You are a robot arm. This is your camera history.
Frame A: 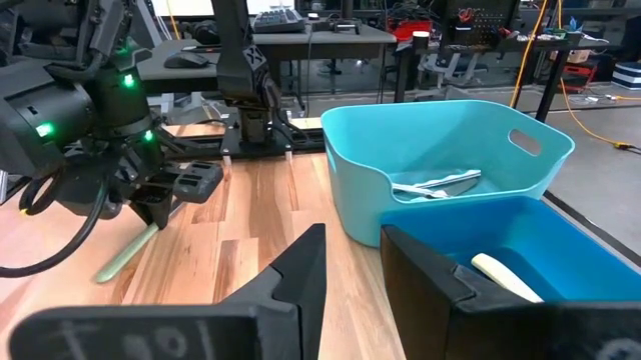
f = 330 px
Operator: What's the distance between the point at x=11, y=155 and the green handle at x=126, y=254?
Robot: 0.17 meters
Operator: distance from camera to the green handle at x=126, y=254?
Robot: 0.37 meters
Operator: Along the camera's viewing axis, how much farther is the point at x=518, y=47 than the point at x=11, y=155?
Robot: 1.85 meters
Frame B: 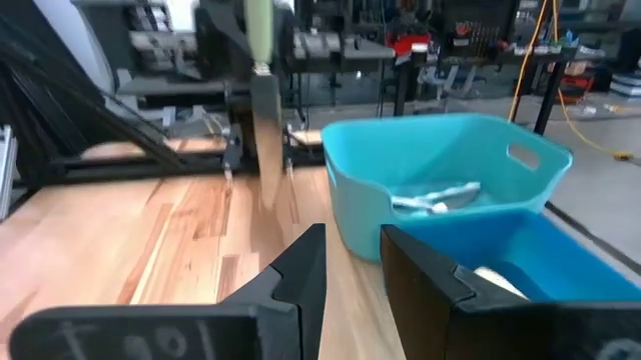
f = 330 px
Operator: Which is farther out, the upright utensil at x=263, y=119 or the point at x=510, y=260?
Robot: the point at x=510, y=260
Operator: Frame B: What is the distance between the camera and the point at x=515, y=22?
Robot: 2.06 meters
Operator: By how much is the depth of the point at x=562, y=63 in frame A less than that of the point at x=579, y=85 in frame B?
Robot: 0.96 meters
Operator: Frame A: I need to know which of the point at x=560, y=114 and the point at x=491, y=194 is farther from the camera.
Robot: the point at x=560, y=114
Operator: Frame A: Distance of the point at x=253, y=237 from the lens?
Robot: 0.40 meters
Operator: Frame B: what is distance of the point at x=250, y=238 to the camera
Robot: 0.43 meters
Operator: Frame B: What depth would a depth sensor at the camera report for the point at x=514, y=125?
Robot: 0.45 meters
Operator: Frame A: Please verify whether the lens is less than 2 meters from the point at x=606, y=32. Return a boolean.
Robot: false
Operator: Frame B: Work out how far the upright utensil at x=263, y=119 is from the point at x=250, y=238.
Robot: 0.24 meters
